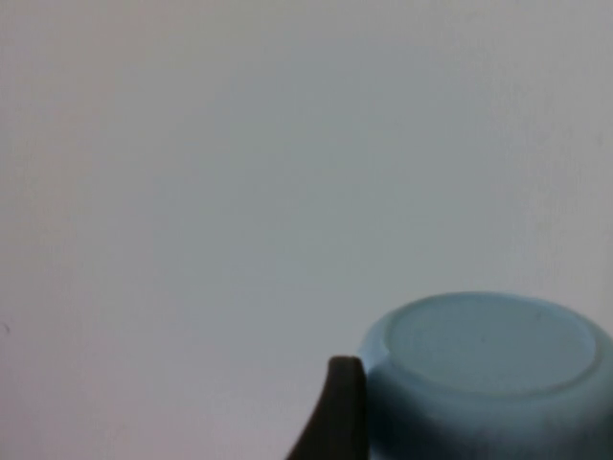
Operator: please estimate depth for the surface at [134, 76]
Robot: About 35.1cm.
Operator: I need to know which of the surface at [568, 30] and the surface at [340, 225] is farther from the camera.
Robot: The surface at [340, 225].
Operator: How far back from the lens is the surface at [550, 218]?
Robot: About 30.0cm.
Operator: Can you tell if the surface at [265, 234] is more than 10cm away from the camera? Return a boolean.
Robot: True
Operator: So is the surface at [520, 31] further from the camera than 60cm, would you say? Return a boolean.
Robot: False
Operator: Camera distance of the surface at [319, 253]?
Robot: About 34.0cm.
